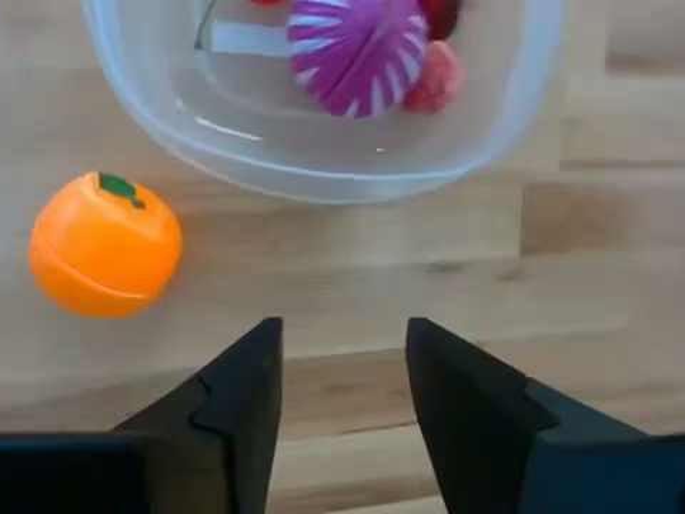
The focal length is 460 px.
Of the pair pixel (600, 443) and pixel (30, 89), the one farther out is pixel (30, 89).
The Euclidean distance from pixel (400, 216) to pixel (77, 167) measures 5.7 in.
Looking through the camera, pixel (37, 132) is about 7.2 in away.
